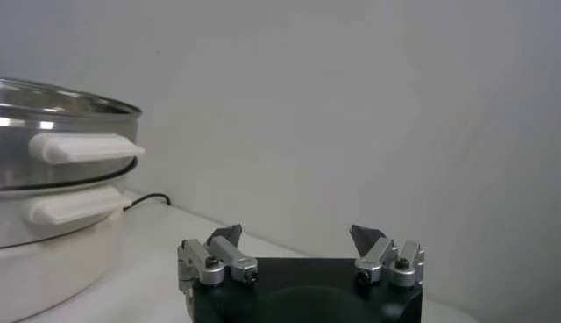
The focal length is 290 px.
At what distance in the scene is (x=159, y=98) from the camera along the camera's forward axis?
63.4 cm

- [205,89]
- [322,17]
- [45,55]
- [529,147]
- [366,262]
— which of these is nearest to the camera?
[366,262]

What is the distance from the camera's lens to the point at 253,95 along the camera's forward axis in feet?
1.849

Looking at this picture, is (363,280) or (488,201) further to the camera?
(488,201)

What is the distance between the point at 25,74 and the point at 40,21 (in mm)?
143

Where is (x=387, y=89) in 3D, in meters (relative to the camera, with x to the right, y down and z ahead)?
(0.174, -0.123, 0.483)

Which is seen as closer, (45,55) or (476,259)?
(476,259)

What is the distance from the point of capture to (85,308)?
324mm

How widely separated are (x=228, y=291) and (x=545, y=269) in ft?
1.787

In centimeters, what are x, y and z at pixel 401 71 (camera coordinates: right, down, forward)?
(19.5, -15.0, 47.2)

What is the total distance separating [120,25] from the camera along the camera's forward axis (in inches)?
25.45

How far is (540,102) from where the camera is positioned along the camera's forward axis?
420 millimetres

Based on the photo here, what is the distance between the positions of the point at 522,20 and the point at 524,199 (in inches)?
10.49

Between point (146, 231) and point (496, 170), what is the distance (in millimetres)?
597

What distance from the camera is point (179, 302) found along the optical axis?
367 millimetres

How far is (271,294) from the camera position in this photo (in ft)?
0.440

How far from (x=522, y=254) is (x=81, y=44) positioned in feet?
3.269

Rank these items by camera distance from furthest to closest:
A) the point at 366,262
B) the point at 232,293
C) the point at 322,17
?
the point at 322,17 > the point at 366,262 > the point at 232,293

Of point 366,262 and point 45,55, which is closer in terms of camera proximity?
point 366,262

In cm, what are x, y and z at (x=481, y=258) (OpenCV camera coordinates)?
(32.6, 15.7, 46.8)

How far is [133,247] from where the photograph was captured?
0.460 meters

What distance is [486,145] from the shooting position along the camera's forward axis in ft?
1.464

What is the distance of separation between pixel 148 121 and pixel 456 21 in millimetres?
623
